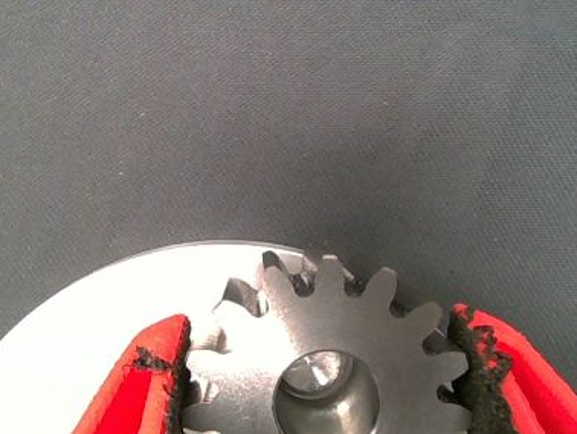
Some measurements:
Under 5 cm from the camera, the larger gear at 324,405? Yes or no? No.
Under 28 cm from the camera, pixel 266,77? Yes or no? Yes.
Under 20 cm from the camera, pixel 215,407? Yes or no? Yes.
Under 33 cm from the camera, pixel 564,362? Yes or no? Yes.
